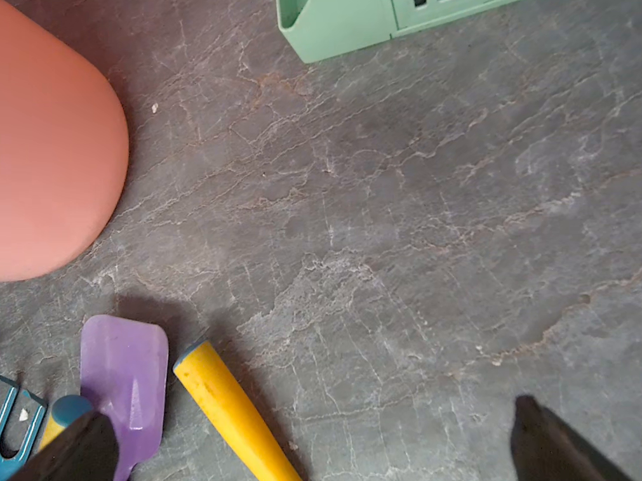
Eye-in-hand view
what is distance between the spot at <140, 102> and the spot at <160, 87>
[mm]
22 mm

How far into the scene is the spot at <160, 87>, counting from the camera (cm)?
32.6 cm

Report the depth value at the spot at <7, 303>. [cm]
35.1 cm

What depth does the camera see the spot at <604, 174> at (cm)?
23.5 cm

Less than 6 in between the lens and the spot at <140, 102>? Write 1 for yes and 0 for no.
0

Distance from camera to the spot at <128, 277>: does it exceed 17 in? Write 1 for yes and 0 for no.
0

